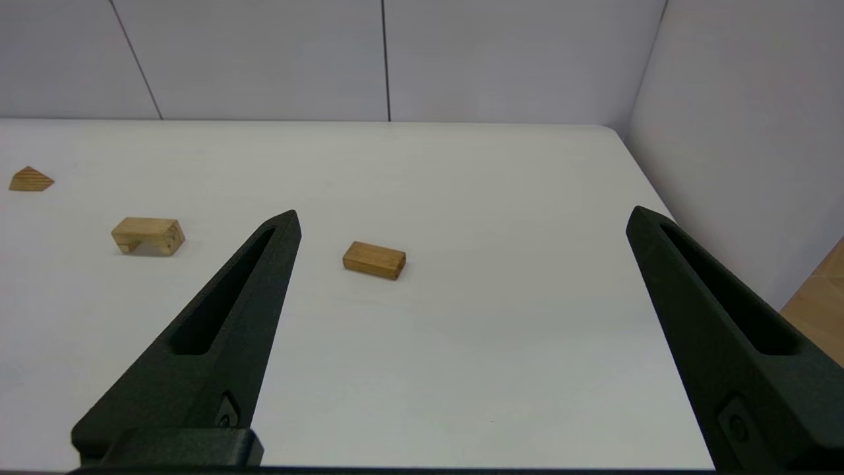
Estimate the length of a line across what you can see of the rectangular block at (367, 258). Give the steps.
True span ≈ 5.9 cm
Edges: (345, 253), (403, 266)
Apparent span = √((403 − 345)² + (266 − 253)²) = 59 px
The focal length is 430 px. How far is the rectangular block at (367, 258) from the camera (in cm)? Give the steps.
Depth = focal length × true span ÷ apparent span = 430 × 5.9 ÷ 59 = 43.0 cm
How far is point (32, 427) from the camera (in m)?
0.29
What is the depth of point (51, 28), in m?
0.61
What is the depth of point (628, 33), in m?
0.58
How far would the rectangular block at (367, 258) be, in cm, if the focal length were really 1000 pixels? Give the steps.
Depth = focal length × true span ÷ apparent span = 1000 × 5.9 ÷ 59 = 100.0 cm
